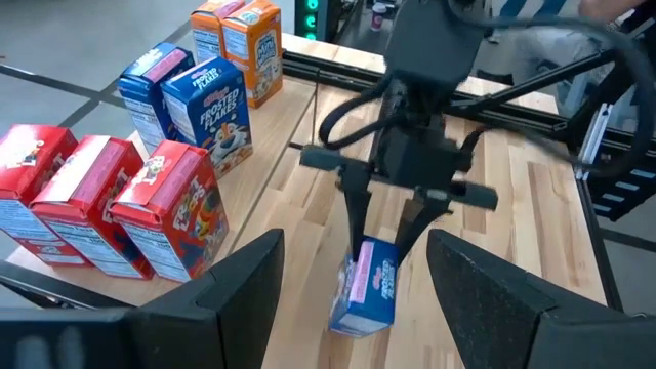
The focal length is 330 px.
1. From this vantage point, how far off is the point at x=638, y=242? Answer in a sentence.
The point at x=638, y=242 is at a depth of 1.612 metres.
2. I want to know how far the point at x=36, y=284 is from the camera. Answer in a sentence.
In this image, the depth of the point at x=36, y=284 is roughly 0.298 metres.
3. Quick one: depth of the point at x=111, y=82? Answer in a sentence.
From the lens, the point at x=111, y=82 is about 2.078 metres away.
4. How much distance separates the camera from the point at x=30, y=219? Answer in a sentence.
The depth of the point at x=30, y=219 is 0.251 metres.
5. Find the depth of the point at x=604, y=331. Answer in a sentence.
From the viewpoint of this photo, the point at x=604, y=331 is 0.046 metres away.
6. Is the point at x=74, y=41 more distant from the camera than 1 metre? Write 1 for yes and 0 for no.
1
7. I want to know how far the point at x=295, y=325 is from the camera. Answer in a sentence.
The point at x=295, y=325 has a depth from the camera of 0.447 metres.
